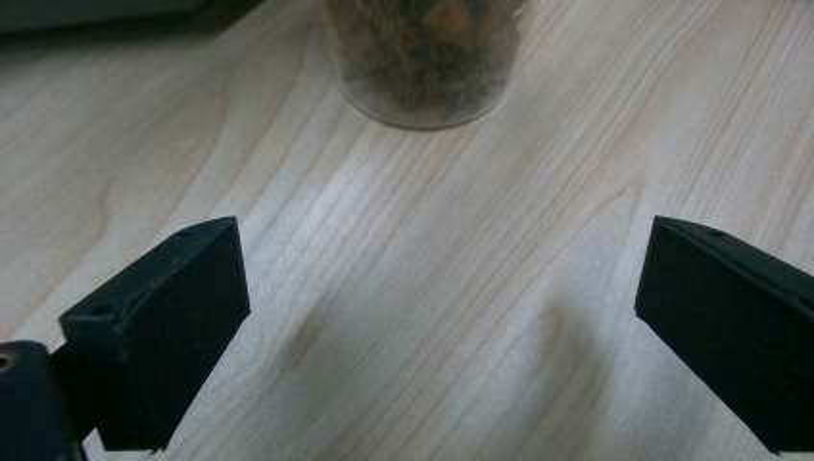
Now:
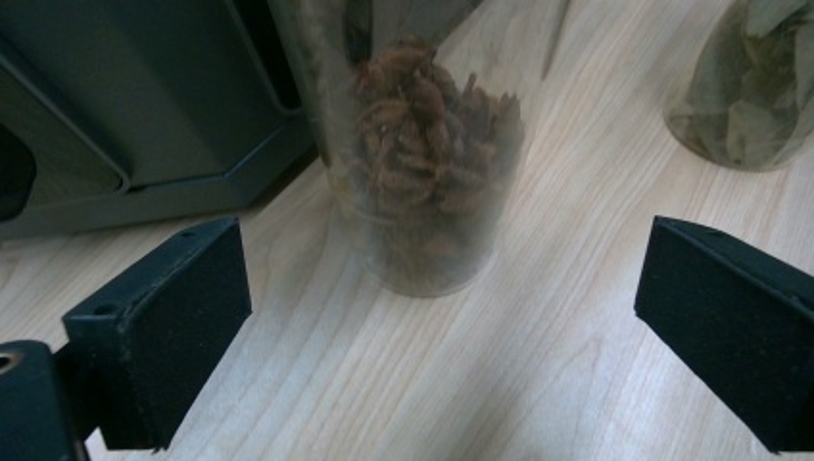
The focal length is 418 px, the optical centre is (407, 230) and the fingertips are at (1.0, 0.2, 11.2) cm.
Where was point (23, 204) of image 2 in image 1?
out of view
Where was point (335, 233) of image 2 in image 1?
[312, 59]
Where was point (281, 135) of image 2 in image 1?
out of view
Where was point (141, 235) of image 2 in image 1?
[66, 58]
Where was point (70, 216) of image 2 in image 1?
out of view
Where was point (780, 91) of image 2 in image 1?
out of view
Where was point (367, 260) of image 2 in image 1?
[352, 88]
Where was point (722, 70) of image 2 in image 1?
out of view
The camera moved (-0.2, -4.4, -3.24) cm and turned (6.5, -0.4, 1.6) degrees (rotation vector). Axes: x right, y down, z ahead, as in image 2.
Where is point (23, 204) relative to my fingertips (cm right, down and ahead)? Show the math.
Match in image 1: out of view, so can't triangulate
Estimated depth ~ 13.6 cm
Right of the camera = (x - centre x) * depth / focal length = (23 - 407) * 13.6 / 418 = -12.5 cm
Down from the camera = (y - centre y) * depth / focal length = (204 - 230) * 13.6 / 418 = -0.8 cm
Offset = (right, down, depth) - fingertips = (-12.5, -0.8, 13.6) - (1.0, 0.2, 11.2) = (-13.5, -1.0, 2.4) cm
Would the fingertips close on that exact spot? no
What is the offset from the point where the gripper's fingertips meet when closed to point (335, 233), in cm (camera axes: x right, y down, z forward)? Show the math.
Match in image 1: (312, 59)
Lens distortion: small
With the camera's turn undone = (312, 59) rotated by (-6.5, 0.4, -1.6) degrees = (315, 115)
Disparity in y = 115 - 233 = -118 px
Pixels from centre = 115 - 230 = -115 px
Depth = (focal length * move down - pixels from centre * move ahead) / disparity = (418 * (-4.4) - (-115) * (-3.24)) / (-118) = (-1839.2 - 372.6) / (-118) = -2211.8 / (-118) = 18.7 cm
Right of the camera = (x - centre x) * depth / focal length = (335 - 407) * 18.7 / 418 = -3.2 cm
Down from the camera = (y - centre y) * depth / focal length = (233 - 230) * 18.7 / 418 = 0.1 cm
Offset = (right, down, depth) - fingertips = (-3.2, 0.1, 18.7) - (1.0, 0.2, 11.2) = (-4.2, -0.1, 7.5) cm
Would the fingertips close on that exact spot? no
